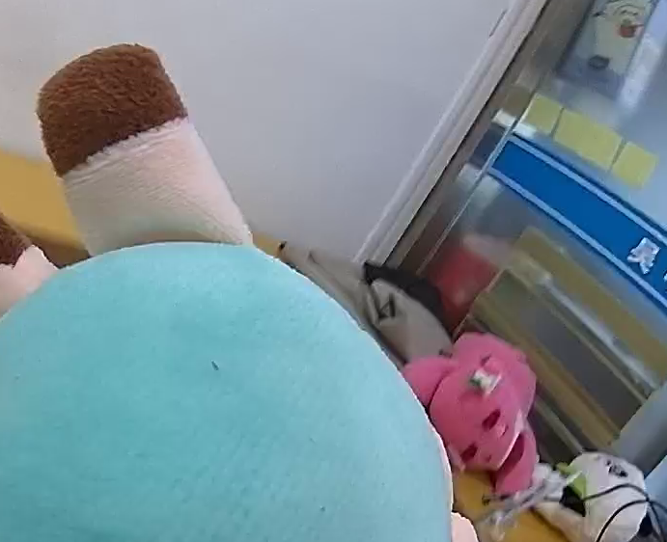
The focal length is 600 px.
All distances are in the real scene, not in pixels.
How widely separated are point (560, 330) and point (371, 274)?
14.18 inches

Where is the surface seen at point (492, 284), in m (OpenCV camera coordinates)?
(0.317, 0.019, 1.152)

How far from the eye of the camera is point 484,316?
3.761 ft

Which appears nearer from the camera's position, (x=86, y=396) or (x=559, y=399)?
(x=86, y=396)

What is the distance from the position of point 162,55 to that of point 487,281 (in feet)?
2.400

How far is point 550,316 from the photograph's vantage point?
3.401ft

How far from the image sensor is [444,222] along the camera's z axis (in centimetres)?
124.7

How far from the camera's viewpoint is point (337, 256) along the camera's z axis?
1.202m

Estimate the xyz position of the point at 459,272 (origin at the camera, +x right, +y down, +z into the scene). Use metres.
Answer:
(0.264, -0.003, 1.223)

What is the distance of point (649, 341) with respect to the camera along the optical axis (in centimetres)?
88.8

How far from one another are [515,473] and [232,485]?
2.314 ft

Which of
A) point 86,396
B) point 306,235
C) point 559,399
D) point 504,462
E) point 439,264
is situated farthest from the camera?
point 439,264

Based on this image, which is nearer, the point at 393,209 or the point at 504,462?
the point at 504,462

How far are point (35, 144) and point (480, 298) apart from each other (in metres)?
0.854

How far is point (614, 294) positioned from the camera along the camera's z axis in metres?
0.957

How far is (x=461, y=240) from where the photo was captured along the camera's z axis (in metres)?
1.236

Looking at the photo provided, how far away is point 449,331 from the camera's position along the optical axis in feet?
3.933

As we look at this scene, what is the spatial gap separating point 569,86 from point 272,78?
612 millimetres

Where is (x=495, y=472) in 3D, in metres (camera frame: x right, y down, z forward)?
(0.211, 0.240, 0.695)

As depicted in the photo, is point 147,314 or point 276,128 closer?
point 147,314

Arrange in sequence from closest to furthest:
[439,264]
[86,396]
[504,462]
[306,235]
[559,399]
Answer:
[86,396]
[504,462]
[559,399]
[306,235]
[439,264]

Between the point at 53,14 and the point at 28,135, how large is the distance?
0.188m

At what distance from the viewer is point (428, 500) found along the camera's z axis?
86 millimetres
